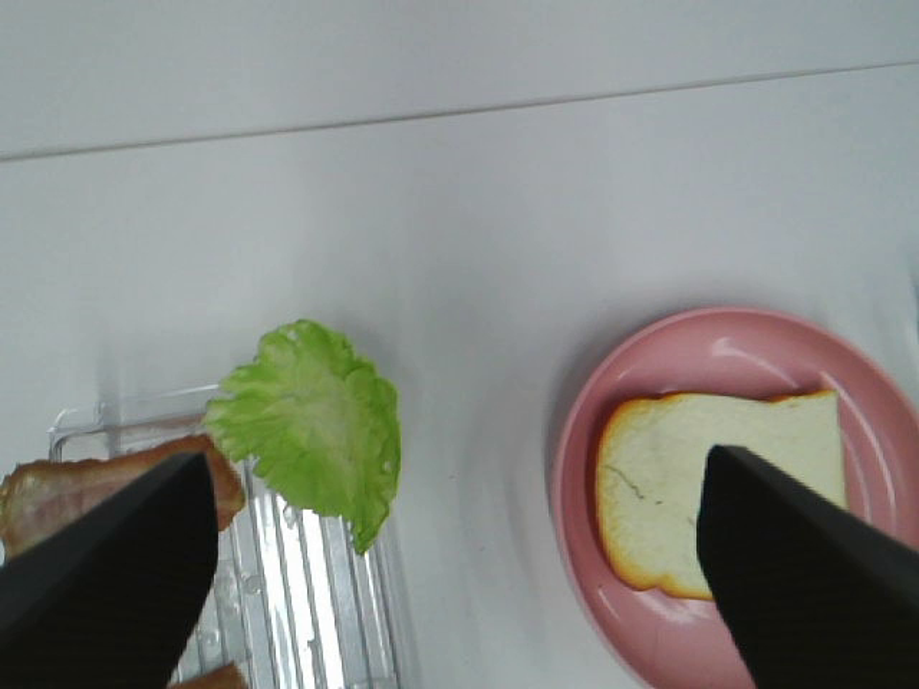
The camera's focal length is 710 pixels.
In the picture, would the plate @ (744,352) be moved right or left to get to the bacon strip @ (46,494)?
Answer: left
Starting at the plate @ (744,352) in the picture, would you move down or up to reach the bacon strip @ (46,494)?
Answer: down
